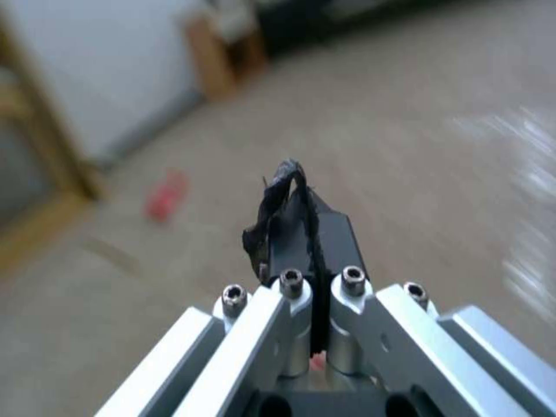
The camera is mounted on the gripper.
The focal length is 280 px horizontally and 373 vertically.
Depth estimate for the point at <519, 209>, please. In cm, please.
45.0 cm
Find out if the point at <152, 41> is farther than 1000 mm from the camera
yes
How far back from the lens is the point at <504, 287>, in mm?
378 mm
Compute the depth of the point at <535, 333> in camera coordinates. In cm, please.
33.2 cm
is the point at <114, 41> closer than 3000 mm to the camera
yes
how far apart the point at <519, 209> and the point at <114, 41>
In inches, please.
86.1 in
